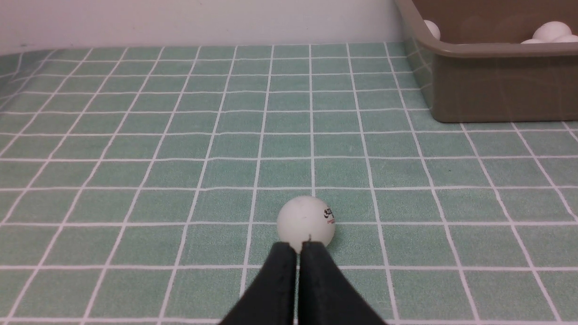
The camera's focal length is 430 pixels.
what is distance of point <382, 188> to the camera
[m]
Looks like 0.330 meters.
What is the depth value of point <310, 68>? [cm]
Estimated at 49.0 centimeters.
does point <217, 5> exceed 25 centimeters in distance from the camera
Yes
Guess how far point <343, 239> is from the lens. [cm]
Its depth is about 29.2 centimeters.
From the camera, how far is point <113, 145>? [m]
I'd estimate 0.384 meters.
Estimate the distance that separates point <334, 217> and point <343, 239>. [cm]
~2.1 centimeters
